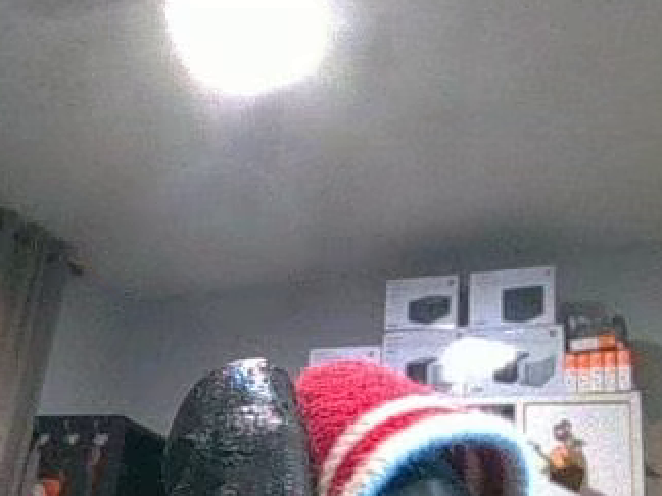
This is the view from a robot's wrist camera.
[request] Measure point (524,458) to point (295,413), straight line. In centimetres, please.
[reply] 2.5cm.
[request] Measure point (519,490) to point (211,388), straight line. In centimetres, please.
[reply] 3.2cm.
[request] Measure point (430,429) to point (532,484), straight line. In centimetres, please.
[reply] 1.7cm.
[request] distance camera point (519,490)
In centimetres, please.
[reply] 8.4cm.
